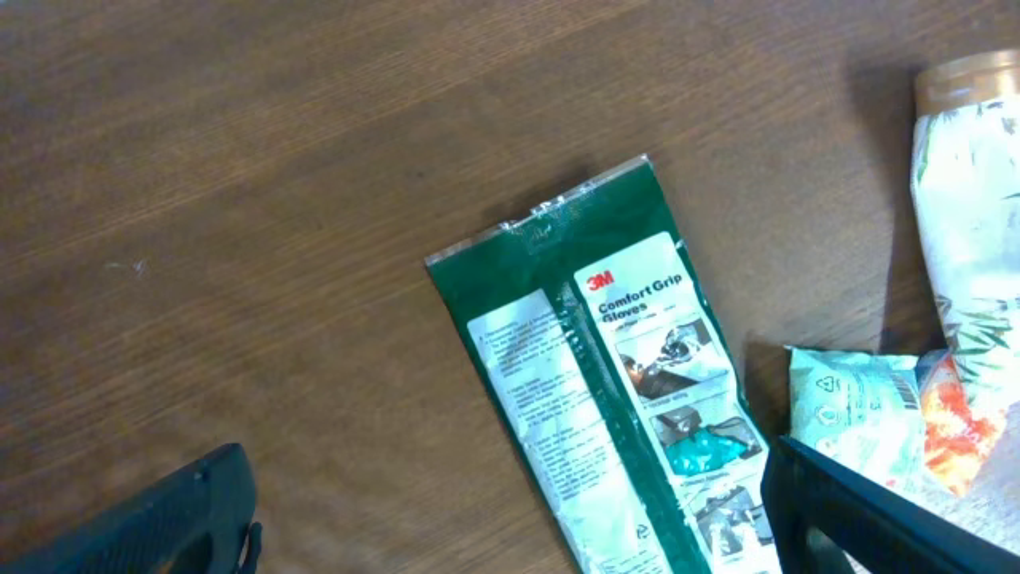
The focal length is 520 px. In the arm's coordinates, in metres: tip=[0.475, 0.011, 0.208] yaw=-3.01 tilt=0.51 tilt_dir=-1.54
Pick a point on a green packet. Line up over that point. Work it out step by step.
Green packet: pixel (568, 287)
Spot straight below the gripper: (488, 363)
Offset right in the picture ≈ 0.046 m
Offset up in the picture ≈ 0.044 m
Picture right, in the arm's axes = (cos(yaw), sin(yaw)) = (cos(-3.01), sin(-3.01)) = (-0.991, -0.131)
Picture up, in the arm's axes = (-sin(yaw), cos(yaw)) = (0.131, -0.991)
Move = offset right × picture right + offset up × picture up = 0.046 × (-0.991, -0.131) + 0.044 × (0.131, -0.991) = (-0.040, -0.050) m
Target = tip + move = (0.475, 0.011) + (-0.040, -0.050) = (0.435, -0.039) m
Length of the move = √((-0.040)² + (-0.050)²) = 0.064 m
Lined up already (within 0.02 m)? 0.064 ≥ 0.02, so no
